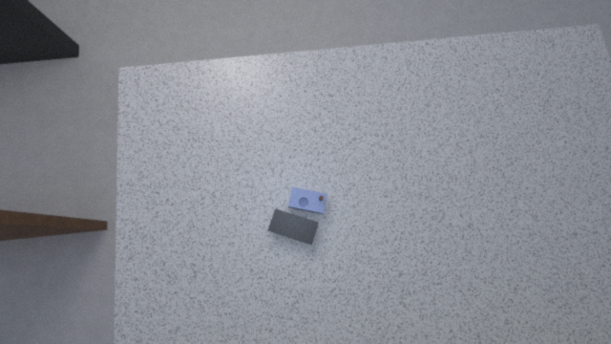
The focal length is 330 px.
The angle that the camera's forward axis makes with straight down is 12 deg.
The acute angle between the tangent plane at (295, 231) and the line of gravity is 90 deg.
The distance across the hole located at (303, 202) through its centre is 26 millimeters.
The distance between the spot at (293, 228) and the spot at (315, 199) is 96 millimeters.
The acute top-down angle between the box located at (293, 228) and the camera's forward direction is 73 deg.
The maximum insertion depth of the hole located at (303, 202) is 14 millimeters.
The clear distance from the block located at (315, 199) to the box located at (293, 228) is 16 millimeters.
